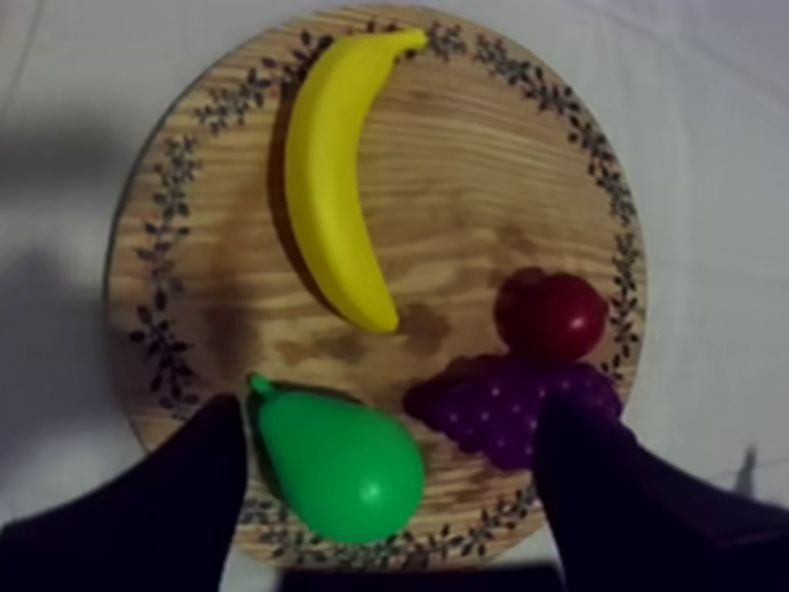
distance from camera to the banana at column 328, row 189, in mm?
268 mm
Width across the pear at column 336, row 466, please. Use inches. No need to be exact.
3 in
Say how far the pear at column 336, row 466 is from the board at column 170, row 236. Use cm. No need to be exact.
13 cm
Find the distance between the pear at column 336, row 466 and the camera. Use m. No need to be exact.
0.26 m
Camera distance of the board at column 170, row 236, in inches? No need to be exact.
11 in
